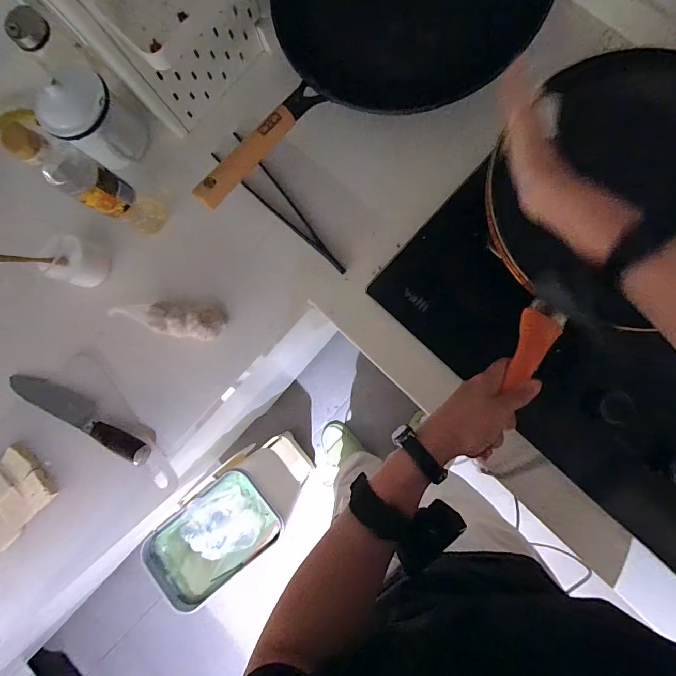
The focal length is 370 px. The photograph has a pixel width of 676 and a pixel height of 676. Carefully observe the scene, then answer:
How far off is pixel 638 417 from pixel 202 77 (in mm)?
772

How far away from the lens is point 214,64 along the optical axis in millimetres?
549

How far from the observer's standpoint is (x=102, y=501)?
0.578m

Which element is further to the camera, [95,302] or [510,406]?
[95,302]

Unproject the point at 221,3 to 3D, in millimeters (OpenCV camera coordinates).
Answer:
(-161, -463, 498)

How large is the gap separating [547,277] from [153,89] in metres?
0.594

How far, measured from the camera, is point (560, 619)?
29.6 cm

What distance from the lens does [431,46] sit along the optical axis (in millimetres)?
564

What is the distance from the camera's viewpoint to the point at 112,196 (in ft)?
1.595

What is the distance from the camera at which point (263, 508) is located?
0.946 m

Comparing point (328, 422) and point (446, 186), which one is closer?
point (446, 186)

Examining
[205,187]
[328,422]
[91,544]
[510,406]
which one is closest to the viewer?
[510,406]

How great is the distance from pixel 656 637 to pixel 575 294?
1.152 feet

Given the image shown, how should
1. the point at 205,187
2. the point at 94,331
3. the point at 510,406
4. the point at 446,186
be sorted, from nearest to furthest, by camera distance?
1. the point at 510,406
2. the point at 205,187
3. the point at 446,186
4. the point at 94,331

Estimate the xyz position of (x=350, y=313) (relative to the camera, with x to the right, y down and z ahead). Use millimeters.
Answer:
(17, -37, 543)

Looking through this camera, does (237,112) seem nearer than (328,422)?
Yes

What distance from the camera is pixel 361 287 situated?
545 millimetres

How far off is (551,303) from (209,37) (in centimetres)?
60.1

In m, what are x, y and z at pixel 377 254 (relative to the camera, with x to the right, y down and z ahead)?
(0.058, -0.125, 0.549)

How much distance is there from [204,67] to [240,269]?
0.999 feet

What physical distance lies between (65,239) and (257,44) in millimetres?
427

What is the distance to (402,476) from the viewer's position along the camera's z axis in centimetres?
33.5

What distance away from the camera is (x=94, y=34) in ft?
1.302
